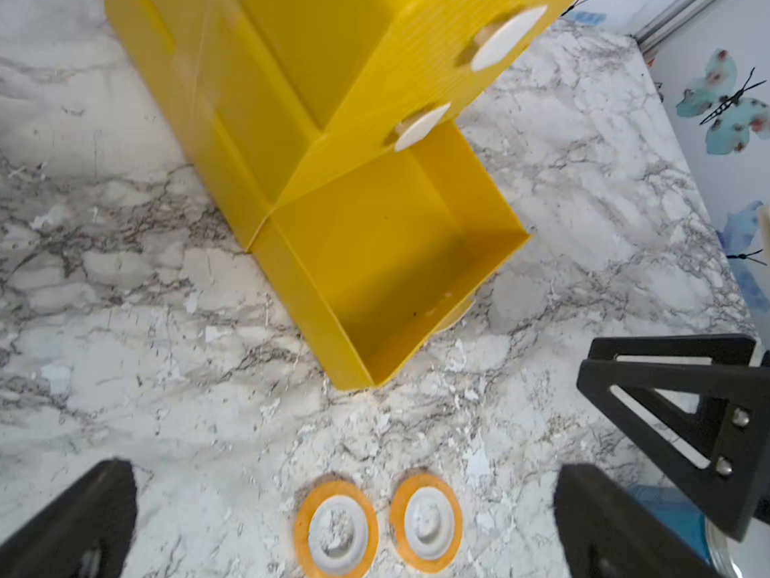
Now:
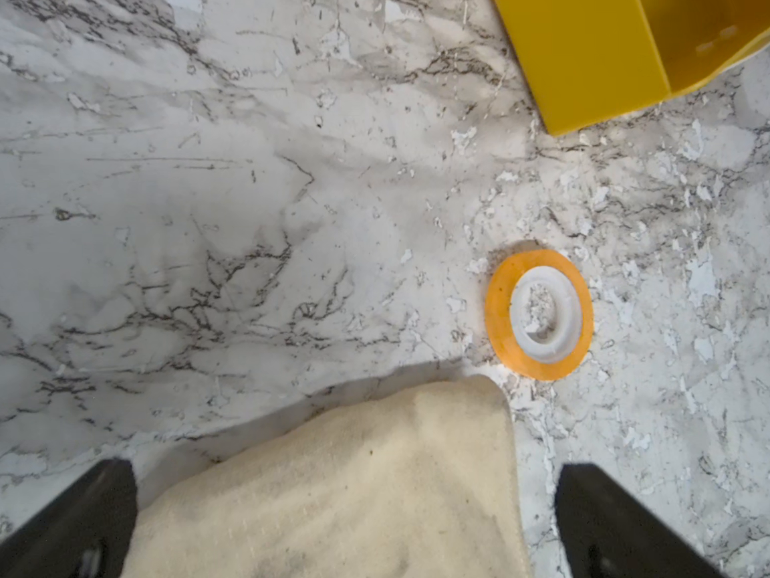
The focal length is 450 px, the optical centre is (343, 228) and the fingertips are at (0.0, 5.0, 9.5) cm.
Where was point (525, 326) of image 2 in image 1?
[328, 545]
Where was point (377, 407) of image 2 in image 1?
out of view
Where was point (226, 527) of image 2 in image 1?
out of view
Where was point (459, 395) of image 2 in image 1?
out of view
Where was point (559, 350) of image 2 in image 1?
[353, 559]
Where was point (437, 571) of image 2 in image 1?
out of view
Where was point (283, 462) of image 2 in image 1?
out of view
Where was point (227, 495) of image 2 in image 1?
out of view
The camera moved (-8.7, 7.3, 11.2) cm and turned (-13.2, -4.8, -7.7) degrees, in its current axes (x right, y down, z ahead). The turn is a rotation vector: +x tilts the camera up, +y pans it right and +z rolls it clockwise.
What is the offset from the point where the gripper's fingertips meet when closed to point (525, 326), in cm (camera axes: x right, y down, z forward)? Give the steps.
Same point in image 1: (328, 545)
Lens distortion: small
With the camera's turn undone = (328, 545) rotated by (13.2, 4.8, 7.7) degrees = (334, 407)
Shift in x = 334 − 525 = -191 px
Pixels from centre = 334 − 343 = -9 px
Depth = (focal length × move right − pixels from centre × move ahead) / shift = (450 × (-8.7) − (-9) × 11.2) / (-191) = (-3915 − (-100.8)) / (-191) = -3814.2 / (-191) = 20.0 cm
Right of the camera ≈ 8.0 cm
Down from the camera ≈ 4.0 cm
From the fingertips = (right, down, depth) − fingertips = (8.0, 4.0, 20.0) − (0.0, 5.0, 9.5) = (8.0, -1.0, 10.5) cm
Would closing now pinch that exact spot? no
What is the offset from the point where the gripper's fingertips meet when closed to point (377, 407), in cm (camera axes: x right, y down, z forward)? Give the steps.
Same point in image 1: out of view, so can't triangulate
Estimated depth ≈ 16.5 cm
Right of the camera ≈ 1.2 cm
Down from the camera ≈ 6.1 cm
From the fingertips = (right, down, depth) − fingertips = (1.2, 6.1, 16.5) − (0.0, 5.0, 9.5) = (1.2, 1.1, 7.0) cm
Would closing now pinch that exact spot? no
